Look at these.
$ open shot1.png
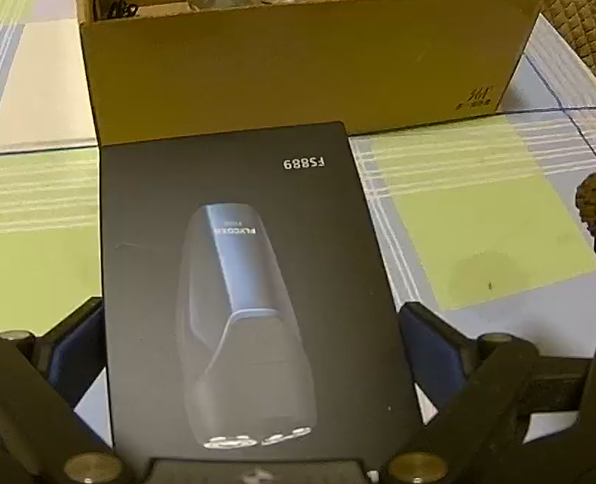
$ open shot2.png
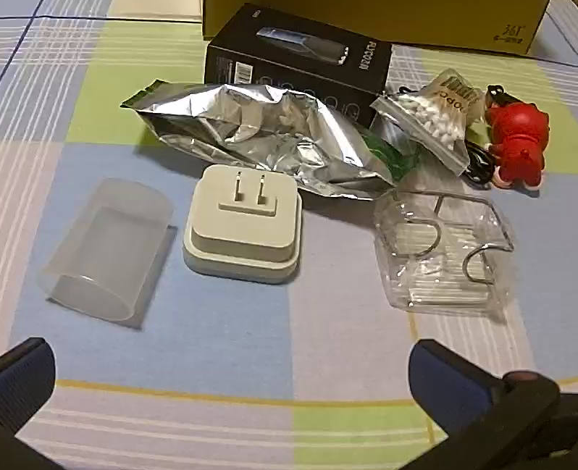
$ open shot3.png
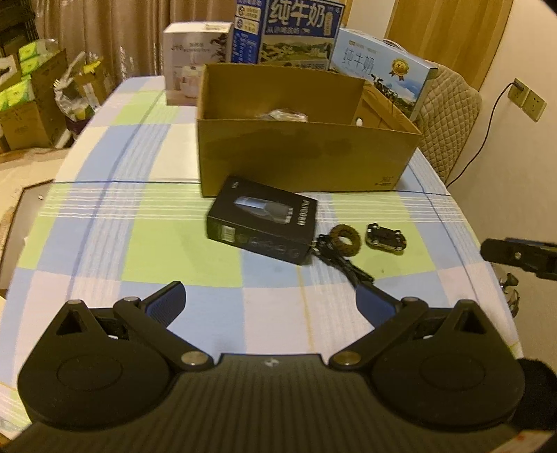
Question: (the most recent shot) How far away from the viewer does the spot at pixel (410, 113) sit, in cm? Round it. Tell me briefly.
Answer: Estimated at 56 centimeters.

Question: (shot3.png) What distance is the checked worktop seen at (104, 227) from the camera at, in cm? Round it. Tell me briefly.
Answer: Its depth is about 31 centimeters.

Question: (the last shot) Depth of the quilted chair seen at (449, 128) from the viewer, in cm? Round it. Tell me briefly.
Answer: Depth: 78 centimeters.

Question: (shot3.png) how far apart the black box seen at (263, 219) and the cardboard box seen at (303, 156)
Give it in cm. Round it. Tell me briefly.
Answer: Approximately 11 centimeters.

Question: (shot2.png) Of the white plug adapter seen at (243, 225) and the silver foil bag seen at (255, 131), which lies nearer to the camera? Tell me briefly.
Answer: That's the white plug adapter.

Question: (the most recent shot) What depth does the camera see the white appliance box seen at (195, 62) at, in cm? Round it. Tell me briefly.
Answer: About 45 centimeters from the camera.

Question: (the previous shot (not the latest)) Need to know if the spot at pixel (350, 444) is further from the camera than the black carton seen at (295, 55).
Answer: No.

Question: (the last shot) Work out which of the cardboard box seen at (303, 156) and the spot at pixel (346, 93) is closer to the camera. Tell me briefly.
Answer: The cardboard box seen at (303, 156), I think.

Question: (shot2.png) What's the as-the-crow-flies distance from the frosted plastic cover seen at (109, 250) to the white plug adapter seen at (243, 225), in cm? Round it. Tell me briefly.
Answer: That's roughly 7 centimeters.

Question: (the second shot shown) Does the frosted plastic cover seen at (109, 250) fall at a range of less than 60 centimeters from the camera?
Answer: Yes.

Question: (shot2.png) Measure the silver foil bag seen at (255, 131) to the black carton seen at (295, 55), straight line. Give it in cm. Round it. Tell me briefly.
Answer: Looks like 8 centimeters.

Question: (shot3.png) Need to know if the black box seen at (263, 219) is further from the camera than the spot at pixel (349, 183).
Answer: No.

